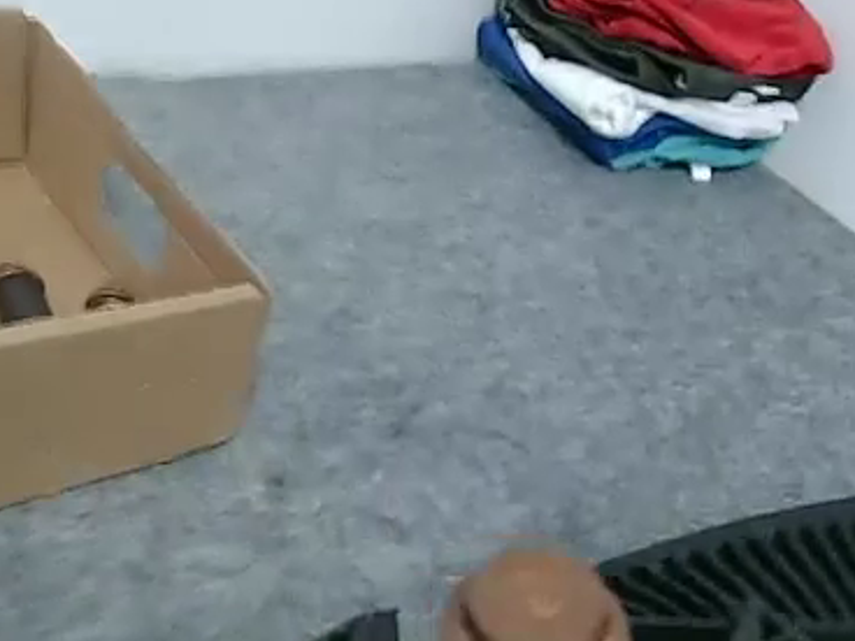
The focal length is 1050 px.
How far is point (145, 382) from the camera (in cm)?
32.5
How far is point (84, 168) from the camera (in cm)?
41.2
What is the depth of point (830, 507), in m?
0.140
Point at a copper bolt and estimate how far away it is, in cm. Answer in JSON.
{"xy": [533, 625], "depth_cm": 11.2}
